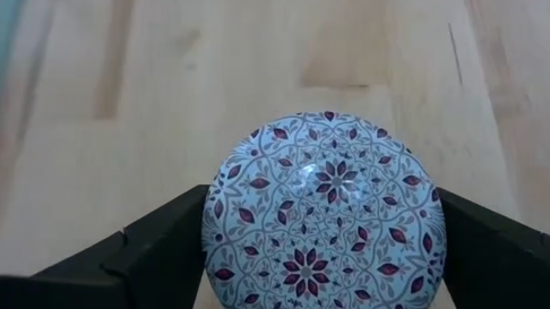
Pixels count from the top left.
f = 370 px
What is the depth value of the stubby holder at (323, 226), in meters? 0.084m.
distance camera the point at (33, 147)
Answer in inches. 6.9in.
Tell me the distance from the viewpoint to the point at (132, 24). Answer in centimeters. 19.8cm.
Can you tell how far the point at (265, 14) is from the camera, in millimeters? 202mm.
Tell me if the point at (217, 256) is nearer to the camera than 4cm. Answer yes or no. No.
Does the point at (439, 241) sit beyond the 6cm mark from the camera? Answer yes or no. Yes.
